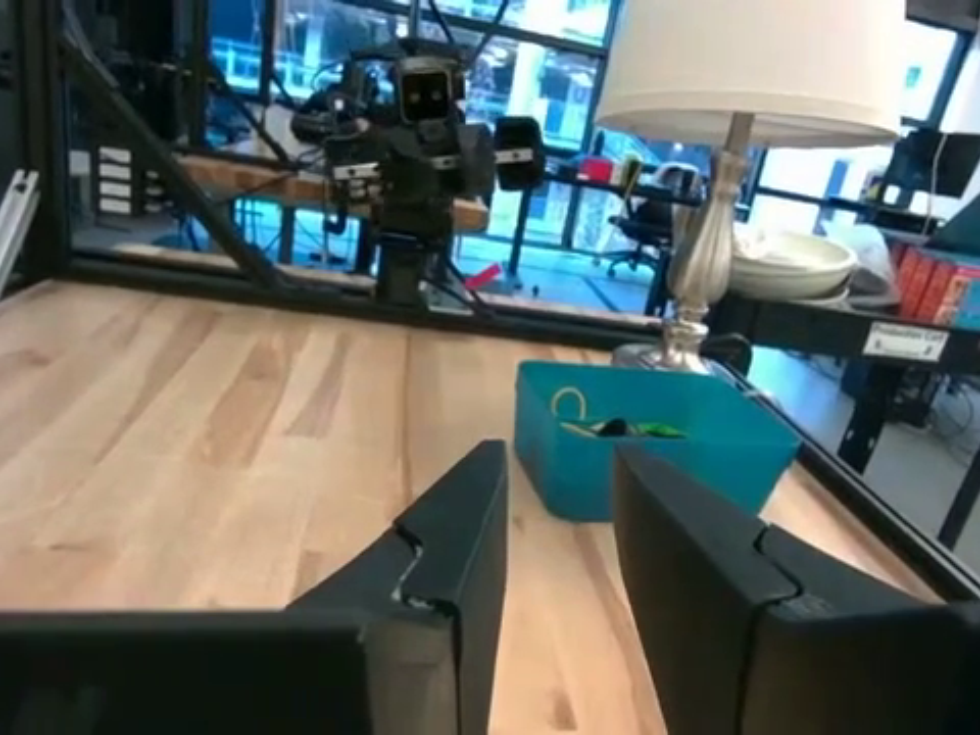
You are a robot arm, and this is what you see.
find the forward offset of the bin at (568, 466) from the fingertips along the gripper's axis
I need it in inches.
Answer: 10.9 in
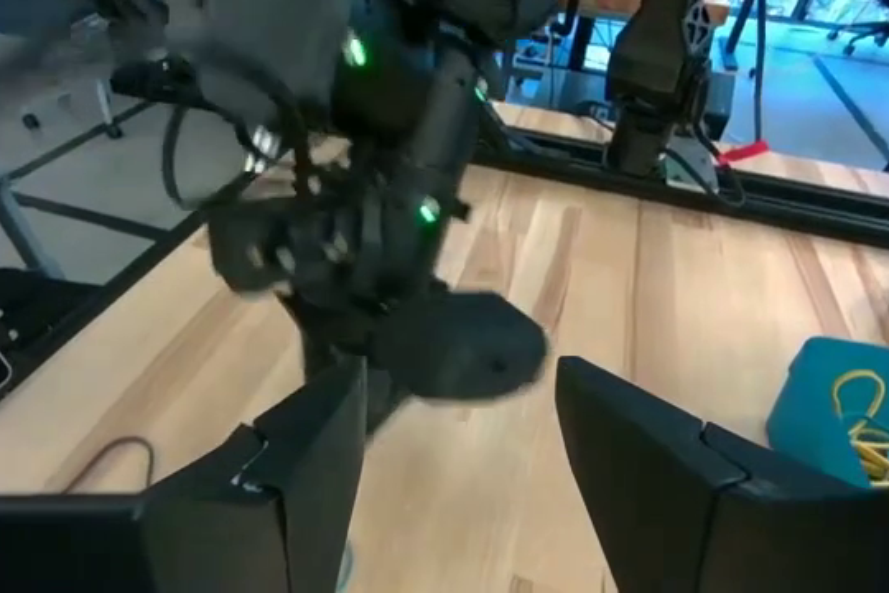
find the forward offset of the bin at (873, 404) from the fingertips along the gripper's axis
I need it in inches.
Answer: 7.2 in
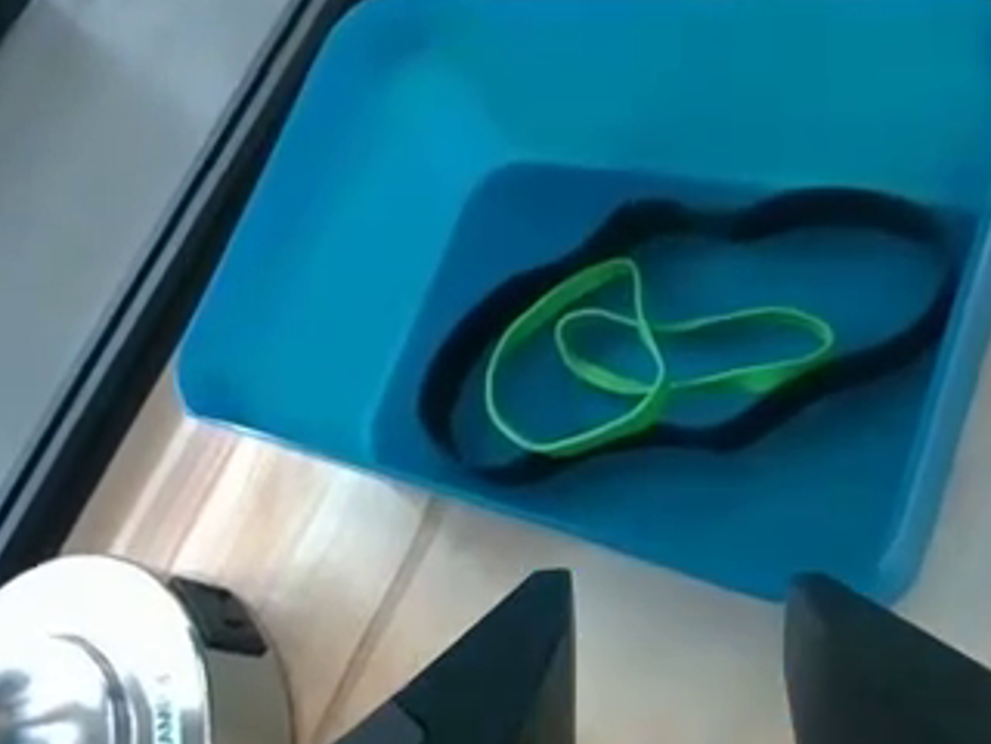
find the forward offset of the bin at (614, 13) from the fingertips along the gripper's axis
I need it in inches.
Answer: 6.4 in
